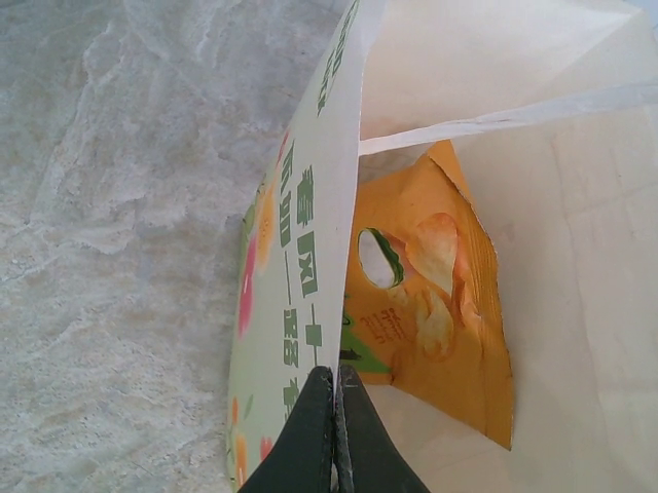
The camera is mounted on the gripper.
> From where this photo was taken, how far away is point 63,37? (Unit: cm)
approx. 34.8cm
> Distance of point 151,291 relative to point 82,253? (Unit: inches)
approx. 2.3in
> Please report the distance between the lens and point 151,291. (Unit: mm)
approx. 314mm
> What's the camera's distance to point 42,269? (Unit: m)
approx. 0.293m
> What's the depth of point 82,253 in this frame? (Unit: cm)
approx. 30.5cm
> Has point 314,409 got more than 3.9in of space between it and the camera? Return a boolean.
false
